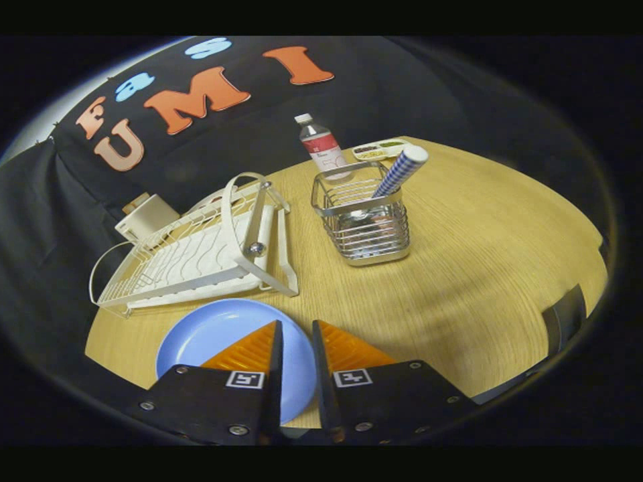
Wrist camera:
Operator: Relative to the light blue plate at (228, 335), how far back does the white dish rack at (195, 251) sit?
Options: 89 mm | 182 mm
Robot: 182 mm
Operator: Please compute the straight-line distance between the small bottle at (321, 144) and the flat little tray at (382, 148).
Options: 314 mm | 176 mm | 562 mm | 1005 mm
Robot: 176 mm
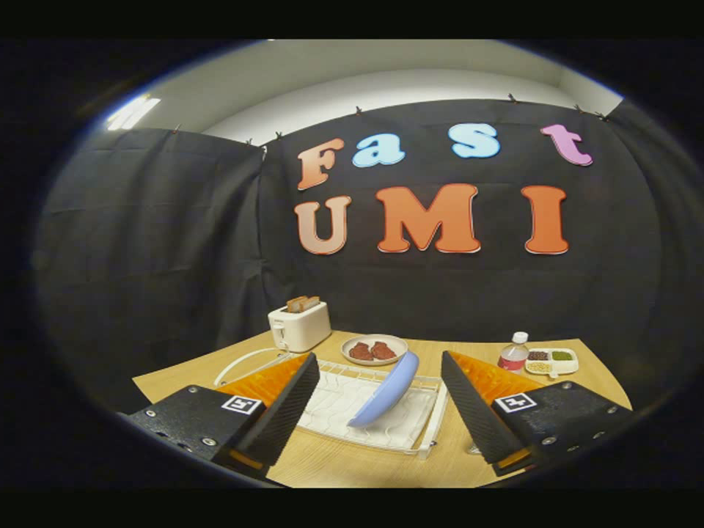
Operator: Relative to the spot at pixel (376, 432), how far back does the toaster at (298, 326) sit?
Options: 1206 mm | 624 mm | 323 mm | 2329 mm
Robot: 323 mm
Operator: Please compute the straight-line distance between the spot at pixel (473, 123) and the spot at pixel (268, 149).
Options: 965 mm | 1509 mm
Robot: 965 mm
